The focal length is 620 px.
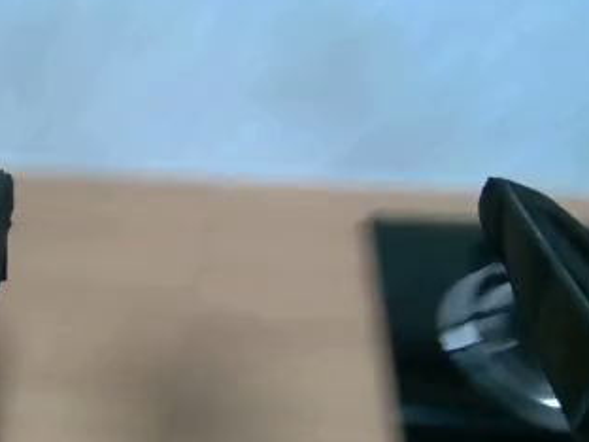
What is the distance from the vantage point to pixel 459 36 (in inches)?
30.24

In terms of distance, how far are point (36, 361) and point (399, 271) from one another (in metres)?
0.43

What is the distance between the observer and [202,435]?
22.37 inches

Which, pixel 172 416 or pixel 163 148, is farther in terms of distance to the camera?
pixel 163 148

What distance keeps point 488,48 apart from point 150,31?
40.8 centimetres

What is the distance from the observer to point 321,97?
2.649 feet

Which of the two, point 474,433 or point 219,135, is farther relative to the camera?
point 219,135

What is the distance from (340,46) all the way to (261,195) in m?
0.22

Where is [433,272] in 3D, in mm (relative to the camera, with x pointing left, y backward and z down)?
(-161, -770, 61)

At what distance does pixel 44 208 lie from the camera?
0.79 metres

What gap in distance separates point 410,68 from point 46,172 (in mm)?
515

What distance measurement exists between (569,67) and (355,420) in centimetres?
50.4

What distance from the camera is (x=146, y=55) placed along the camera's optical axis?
2.487ft

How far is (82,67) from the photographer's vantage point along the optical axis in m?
0.76

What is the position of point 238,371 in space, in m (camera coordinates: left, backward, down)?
(0.058, -0.631, 0.152)

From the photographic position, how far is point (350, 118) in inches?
32.58

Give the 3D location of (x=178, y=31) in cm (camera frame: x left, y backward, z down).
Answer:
(14.2, -74.0, -23.2)

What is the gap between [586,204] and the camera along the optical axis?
2.979 ft

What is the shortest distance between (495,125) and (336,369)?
1.319ft

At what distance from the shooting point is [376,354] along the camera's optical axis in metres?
0.67
